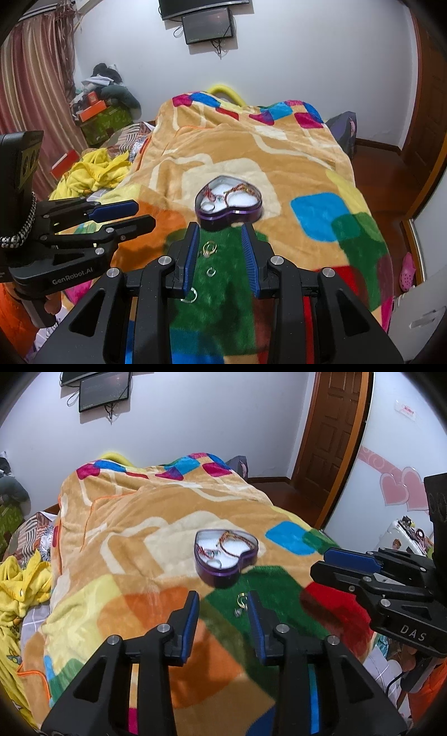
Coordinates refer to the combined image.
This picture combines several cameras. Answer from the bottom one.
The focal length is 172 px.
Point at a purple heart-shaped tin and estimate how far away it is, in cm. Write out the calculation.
Position in the image: (225, 556)
Endpoints: (194, 557), (256, 561)
Size in pixels = √((256 - 194)² + (561 - 557)²) = 62 px
Physical size ≈ 9.2 cm
Distance from the camera = focal length · physical size / size in pixels = 172 · 9.2 / 62 = 25.5 cm
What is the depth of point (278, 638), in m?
0.071
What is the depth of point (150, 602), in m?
0.193
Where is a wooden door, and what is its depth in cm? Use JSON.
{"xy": [332, 428], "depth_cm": 118.4}
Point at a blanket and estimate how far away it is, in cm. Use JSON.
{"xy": [118, 528], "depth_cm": 28.7}
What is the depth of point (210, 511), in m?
0.356
